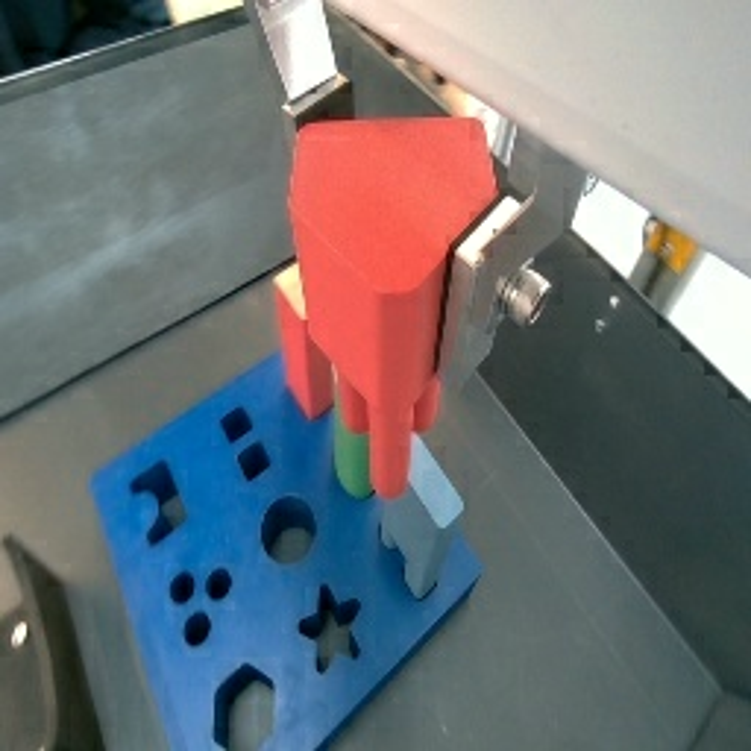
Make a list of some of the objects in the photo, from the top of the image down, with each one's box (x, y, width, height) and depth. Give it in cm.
1. blue shape sorting board: [91, 355, 390, 396]; 35.0 cm
2. green block: [334, 405, 39, 94]; 35.0 cm
3. light blue block: [381, 437, 83, 161]; 27.5 cm

